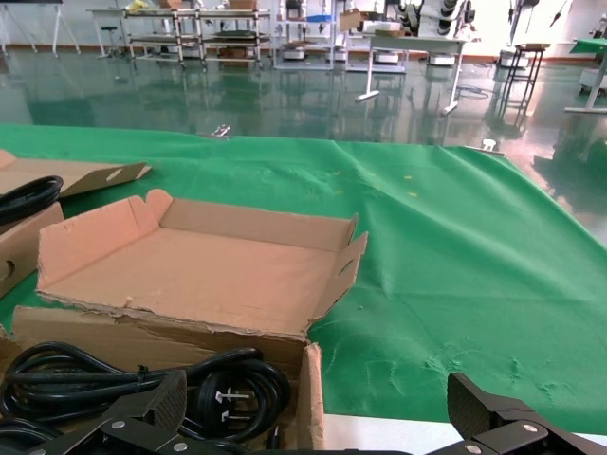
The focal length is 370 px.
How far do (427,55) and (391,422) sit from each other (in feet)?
17.989

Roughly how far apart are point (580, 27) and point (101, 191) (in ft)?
18.351

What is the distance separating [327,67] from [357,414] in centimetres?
493.3

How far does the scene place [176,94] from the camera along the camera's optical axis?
3843mm

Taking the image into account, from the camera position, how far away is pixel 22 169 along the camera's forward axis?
0.588 meters

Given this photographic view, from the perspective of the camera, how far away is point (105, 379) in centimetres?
24.7

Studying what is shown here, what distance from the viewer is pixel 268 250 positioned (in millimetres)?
402

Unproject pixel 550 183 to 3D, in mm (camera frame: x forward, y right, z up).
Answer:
(2294, 1529, 286)

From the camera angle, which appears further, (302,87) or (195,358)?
(302,87)

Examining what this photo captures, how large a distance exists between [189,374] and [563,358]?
0.939 ft

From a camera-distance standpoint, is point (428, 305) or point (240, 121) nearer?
point (428, 305)

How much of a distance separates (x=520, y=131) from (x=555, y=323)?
325.2 cm

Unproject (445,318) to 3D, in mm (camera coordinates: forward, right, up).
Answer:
(331, 125, -80)

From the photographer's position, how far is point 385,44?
3.082 meters

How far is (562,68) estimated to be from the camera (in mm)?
4853

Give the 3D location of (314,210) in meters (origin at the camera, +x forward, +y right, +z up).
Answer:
(0.493, 0.012, 0.024)

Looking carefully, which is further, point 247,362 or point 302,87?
point 302,87

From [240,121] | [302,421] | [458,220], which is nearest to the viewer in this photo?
[302,421]

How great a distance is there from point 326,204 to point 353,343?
0.239 m

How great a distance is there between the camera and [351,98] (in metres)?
3.728

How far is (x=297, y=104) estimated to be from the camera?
140.45 inches

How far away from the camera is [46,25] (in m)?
5.007

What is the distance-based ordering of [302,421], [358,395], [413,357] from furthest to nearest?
[413,357] > [358,395] > [302,421]
